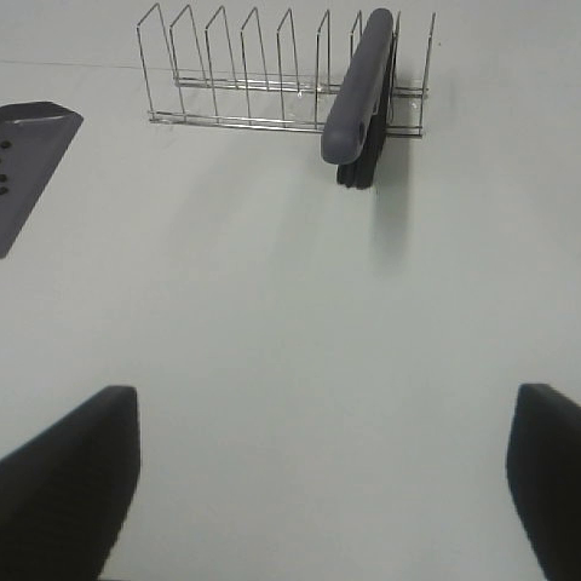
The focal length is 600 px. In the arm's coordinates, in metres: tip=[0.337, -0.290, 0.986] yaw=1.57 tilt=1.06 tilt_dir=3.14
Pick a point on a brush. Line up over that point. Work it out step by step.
Brush: pixel (360, 91)
Spot straight below the gripper: below the image
Offset right in the image ≈ 0.037 m
Offset up in the image ≈ 0.360 m
Image right, in the arm's axes = (cos(yaw), sin(yaw)) = (cos(1.57), sin(1.57)) = (0.001, 1.000)
Image up, in the arm's axes = (-sin(yaw), cos(yaw)) = (-1.000, 0.001)
Move = offset right × image right + offset up × image up = 0.037 × (0.001, 1.000) + 0.360 × (-1.000, 0.001) = (-0.360, 0.037) m
Target = tip + move = (0.337, -0.290) + (-0.360, 0.037) = (-0.023, -0.253) m
Distance to move = √((-0.360)² + 0.037²) = 0.362 m
Already lined up (within 0.02 m)? 0.362 ≥ 0.02, so no
